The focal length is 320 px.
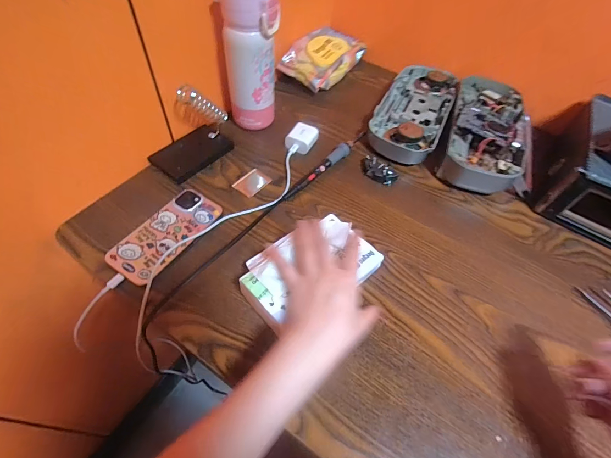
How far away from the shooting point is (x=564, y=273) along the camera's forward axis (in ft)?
1.440

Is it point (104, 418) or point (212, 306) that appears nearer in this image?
point (212, 306)

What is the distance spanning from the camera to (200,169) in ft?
1.615

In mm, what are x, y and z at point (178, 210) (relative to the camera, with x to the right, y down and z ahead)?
(-171, -26, 435)

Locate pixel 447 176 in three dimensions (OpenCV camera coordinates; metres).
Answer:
(0.226, -0.083, 0.510)

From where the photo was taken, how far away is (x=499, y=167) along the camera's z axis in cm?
50.6

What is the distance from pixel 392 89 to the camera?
24.87 inches

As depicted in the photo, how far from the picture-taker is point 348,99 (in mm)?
644

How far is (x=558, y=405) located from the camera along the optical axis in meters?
0.342

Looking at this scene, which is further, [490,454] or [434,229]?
[434,229]

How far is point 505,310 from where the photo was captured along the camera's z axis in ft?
1.326

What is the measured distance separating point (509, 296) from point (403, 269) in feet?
0.452

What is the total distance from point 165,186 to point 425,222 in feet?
1.254

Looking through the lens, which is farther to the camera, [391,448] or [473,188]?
[473,188]

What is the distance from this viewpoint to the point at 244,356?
34.9 cm

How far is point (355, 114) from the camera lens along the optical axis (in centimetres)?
61.6

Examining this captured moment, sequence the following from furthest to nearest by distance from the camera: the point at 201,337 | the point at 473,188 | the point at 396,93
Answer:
the point at 396,93 > the point at 473,188 > the point at 201,337

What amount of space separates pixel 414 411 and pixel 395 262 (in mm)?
175

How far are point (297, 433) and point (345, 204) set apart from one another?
29.9 centimetres

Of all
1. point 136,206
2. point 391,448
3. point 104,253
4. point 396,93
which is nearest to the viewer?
point 391,448

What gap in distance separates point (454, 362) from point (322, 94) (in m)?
0.523

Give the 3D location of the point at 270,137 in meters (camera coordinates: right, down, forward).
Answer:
(-0.061, -0.157, 0.550)

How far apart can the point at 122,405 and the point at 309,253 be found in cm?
63.5
